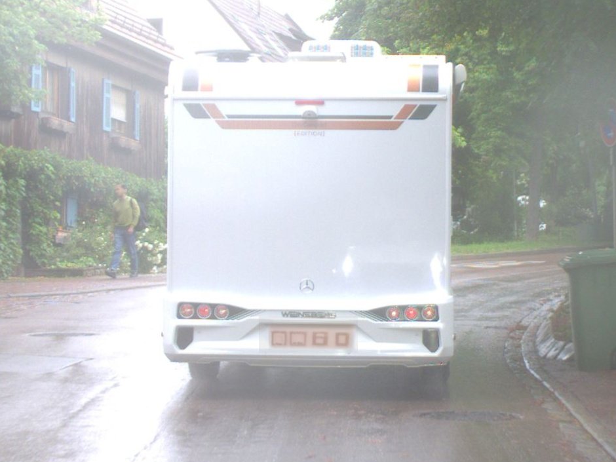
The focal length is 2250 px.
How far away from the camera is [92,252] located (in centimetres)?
4570

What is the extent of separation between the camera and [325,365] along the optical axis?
55.4 feet

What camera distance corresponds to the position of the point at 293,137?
1691cm

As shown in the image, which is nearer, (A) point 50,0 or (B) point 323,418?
(B) point 323,418

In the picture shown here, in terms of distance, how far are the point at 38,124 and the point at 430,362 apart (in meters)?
28.9

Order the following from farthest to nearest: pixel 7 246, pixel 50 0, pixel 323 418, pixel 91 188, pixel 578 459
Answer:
pixel 91 188
pixel 7 246
pixel 50 0
pixel 323 418
pixel 578 459

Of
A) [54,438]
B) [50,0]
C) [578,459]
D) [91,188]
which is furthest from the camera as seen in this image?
[91,188]

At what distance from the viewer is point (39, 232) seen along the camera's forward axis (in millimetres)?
43836

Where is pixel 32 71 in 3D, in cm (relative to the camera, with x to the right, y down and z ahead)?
(-461, -264, 3759)

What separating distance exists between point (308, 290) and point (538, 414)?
79.2 inches

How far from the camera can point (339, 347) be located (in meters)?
16.8

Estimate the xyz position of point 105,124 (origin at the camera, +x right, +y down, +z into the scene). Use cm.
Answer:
(-441, -231, 4886)

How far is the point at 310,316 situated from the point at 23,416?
245cm

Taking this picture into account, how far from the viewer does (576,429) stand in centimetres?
1507

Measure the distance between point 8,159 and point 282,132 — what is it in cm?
2636

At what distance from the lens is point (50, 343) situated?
75.5ft

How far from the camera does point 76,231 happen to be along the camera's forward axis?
46.1m

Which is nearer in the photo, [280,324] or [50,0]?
[280,324]

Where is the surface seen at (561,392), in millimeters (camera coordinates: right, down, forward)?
(2092, 1326, 18490)

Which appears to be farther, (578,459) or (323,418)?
(323,418)

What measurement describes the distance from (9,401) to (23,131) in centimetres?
2733

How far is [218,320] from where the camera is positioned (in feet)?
55.5

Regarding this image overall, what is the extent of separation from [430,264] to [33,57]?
68.6 ft
